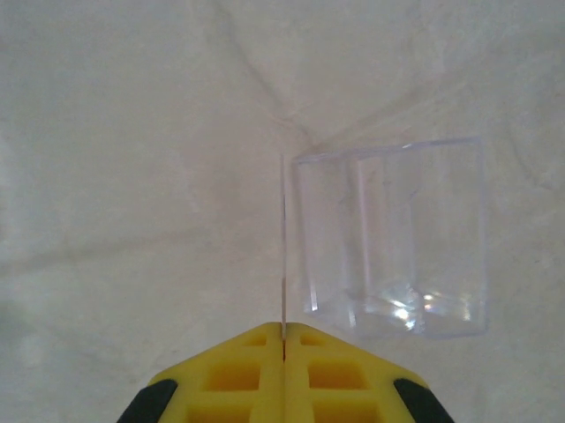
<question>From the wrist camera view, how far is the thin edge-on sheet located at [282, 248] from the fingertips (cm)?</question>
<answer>13.1 centimeters.</answer>
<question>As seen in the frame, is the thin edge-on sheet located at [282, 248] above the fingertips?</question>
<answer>Yes.</answer>
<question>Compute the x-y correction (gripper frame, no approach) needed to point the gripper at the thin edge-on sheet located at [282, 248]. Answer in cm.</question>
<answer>0.1 centimeters to the right, then 4.7 centimeters down.</answer>
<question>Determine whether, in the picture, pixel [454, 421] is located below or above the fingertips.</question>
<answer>Below.</answer>
